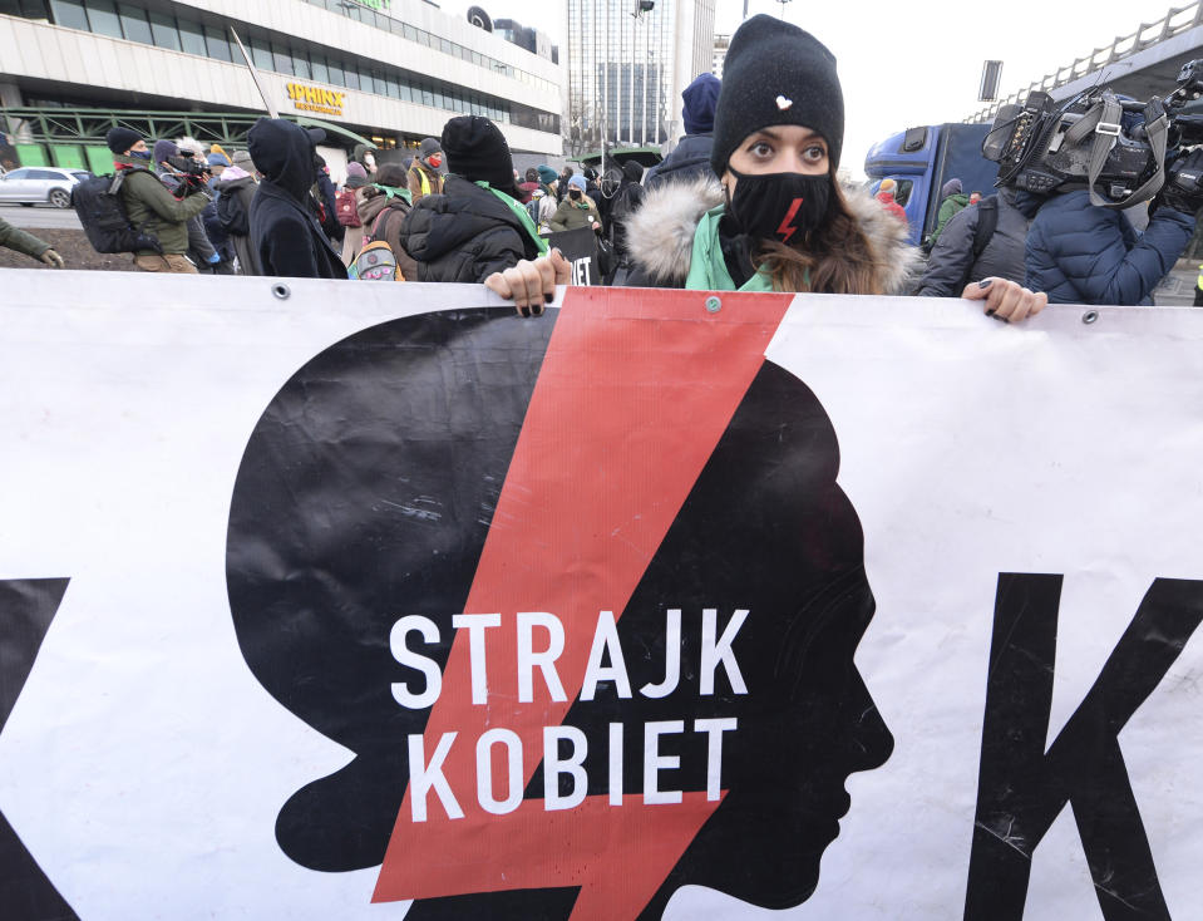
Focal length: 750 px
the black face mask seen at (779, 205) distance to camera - 1275 mm
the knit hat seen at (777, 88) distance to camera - 1247 mm
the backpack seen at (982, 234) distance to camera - 2081 mm
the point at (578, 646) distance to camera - 1062 mm
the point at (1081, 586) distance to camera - 1084 mm
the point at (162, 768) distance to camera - 1034 mm
